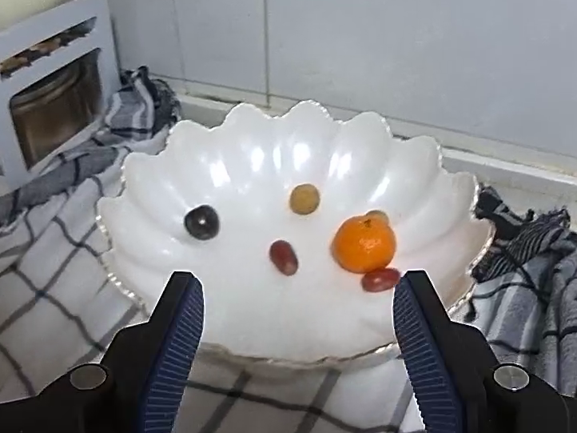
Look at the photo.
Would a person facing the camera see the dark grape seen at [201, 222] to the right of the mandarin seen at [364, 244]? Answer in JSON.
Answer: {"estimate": "yes"}
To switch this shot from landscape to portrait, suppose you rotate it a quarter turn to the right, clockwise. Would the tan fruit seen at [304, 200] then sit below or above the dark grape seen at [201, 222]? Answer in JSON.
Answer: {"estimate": "below"}
